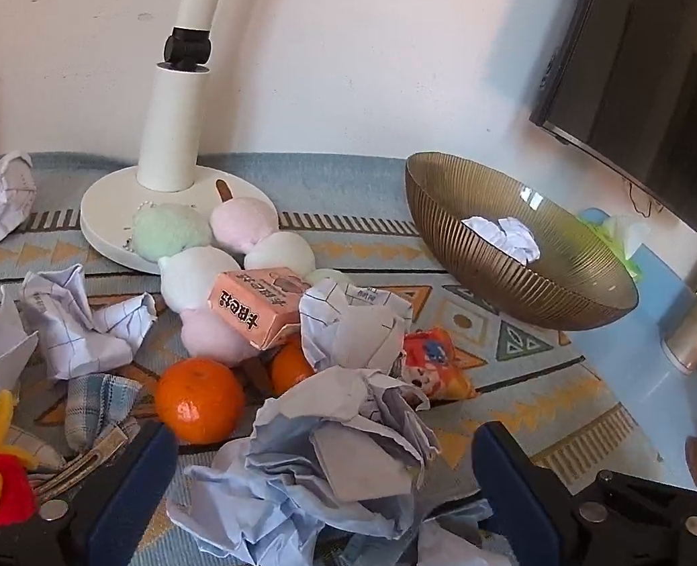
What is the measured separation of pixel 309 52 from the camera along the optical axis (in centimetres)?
35.8

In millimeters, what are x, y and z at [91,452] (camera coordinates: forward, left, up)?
(129, 100, -65)

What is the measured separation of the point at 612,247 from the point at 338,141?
40.4 centimetres

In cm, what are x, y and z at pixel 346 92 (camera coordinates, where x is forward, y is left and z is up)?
(40.2, 0.0, 20.0)

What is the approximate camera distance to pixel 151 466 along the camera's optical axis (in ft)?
0.267

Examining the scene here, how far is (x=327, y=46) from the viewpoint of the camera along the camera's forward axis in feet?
1.181

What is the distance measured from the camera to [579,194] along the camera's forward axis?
0.687 m

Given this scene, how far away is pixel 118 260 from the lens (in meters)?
0.235

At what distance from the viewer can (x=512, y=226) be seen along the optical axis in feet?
1.368

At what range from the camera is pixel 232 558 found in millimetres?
131

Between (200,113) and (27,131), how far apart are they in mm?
179

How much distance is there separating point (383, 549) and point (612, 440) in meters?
0.251

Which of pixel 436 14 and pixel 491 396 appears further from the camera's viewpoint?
pixel 436 14

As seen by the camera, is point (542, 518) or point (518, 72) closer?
point (542, 518)

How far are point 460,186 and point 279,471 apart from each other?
43.6cm

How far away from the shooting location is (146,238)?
21.3 cm

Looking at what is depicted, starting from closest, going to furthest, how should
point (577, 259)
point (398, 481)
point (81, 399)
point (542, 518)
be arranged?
1. point (542, 518)
2. point (398, 481)
3. point (81, 399)
4. point (577, 259)

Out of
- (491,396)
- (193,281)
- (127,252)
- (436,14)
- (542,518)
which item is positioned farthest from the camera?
(436,14)

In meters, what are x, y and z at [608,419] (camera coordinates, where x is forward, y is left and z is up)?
(0.283, -0.221, -0.109)

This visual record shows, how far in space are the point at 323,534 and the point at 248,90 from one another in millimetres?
368

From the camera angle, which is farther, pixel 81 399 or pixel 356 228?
pixel 356 228

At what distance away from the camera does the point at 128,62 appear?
0.943ft

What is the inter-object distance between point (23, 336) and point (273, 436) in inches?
4.79
